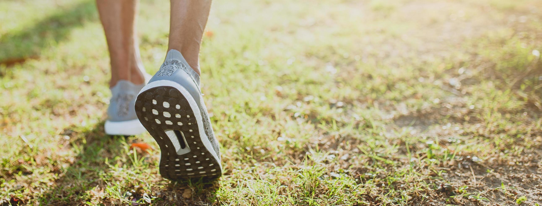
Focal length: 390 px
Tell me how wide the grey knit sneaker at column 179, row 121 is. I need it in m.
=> A grasp on the grey knit sneaker at column 179, row 121 requires a jaw opening of about 0.095 metres.
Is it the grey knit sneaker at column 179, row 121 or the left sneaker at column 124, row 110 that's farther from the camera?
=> Looking at the grey knit sneaker at column 179, row 121 and the left sneaker at column 124, row 110, the one further back is the left sneaker.
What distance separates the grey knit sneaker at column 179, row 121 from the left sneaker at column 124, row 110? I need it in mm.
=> The grey knit sneaker at column 179, row 121 and the left sneaker at column 124, row 110 sit about 351 millimetres from each other.
